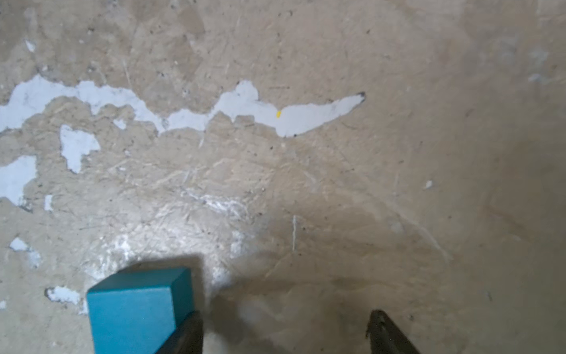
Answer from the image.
How far apart are the teal cube located at (134,321) and the surface at (561,217) in real space, point to point, in mm?
Straight line: 152 mm.
Can you tell if the teal cube located at (134,321) is more than 200 mm away from the camera? Write 1 for yes and 0 for no.
0
What distance separates the surface at (462,72) from the camera, in mm?
The depth is 93 mm.
Say the depth of the surface at (36,135). Answer in mm.
About 104 mm.
How much distance separates the camera from the surface at (454,259), in mm?
The camera is 98 mm from the surface at (454,259).
I'd like the distance from the camera to the surface at (231,231). Answer in mm.
That's 102 mm.
